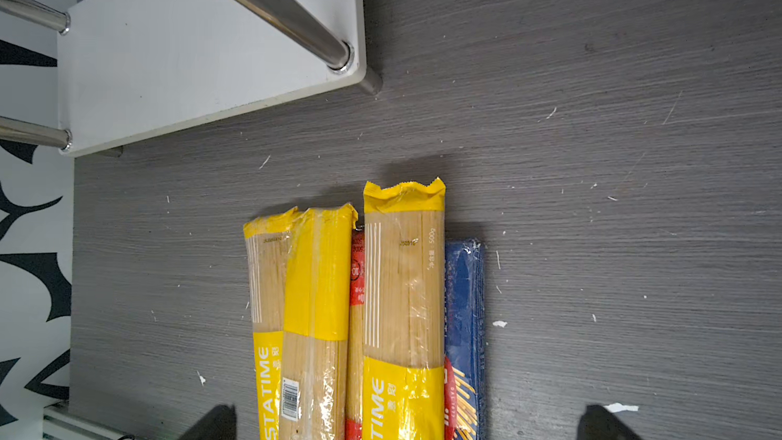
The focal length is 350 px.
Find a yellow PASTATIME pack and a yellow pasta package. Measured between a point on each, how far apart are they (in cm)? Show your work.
Yellow PASTATIME pack: at (403, 393), depth: about 31.2 cm
Yellow pasta package: at (403, 318), depth: about 31.8 cm
Offset in the image plane: about 6.0 cm
Depth offset = 31.8 - 31.2 = 0.6 cm
Distance = sqrt(offset in the image plane^2 + depth offset^2) = sqrt(6.0^2 + 0.6^2) = 6.0 cm
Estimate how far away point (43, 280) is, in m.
0.614
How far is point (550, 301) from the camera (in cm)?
32.6
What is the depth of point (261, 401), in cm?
41.4
